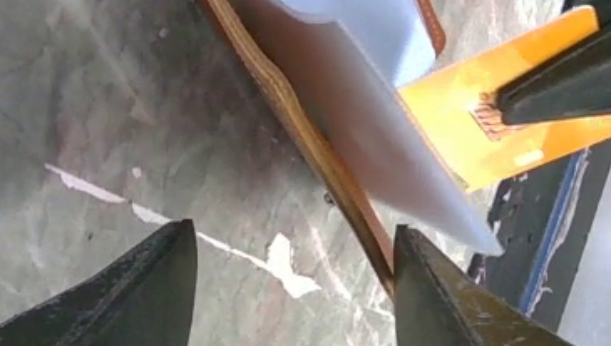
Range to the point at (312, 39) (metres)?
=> 0.145
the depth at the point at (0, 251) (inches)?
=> 6.5
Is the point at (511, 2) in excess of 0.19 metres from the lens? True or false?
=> true
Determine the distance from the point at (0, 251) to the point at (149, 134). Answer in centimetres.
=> 4.6
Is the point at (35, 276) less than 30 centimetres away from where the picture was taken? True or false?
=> true
